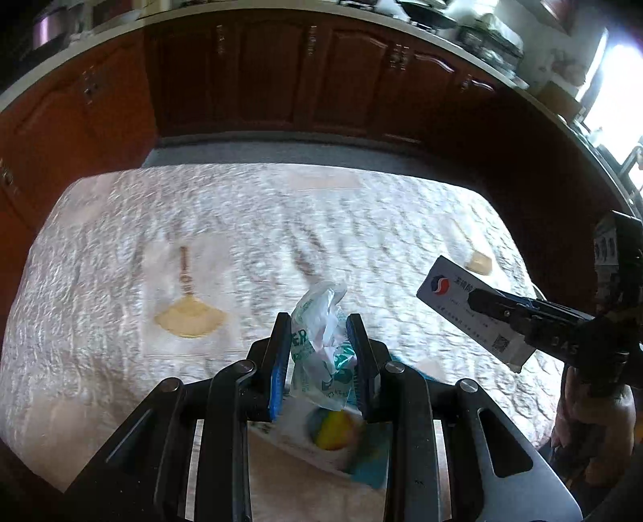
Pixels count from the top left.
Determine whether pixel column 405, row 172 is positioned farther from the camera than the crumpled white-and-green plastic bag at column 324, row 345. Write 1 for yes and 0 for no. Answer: 1
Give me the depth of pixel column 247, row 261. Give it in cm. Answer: roughly 24.5 centimeters
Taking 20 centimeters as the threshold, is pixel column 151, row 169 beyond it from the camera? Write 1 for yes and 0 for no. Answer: 1
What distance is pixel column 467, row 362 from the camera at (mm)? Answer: roughly 225 millimeters
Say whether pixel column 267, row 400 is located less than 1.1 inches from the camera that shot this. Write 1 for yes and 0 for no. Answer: 0
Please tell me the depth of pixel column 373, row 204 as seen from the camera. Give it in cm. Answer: roughly 32.0 centimeters
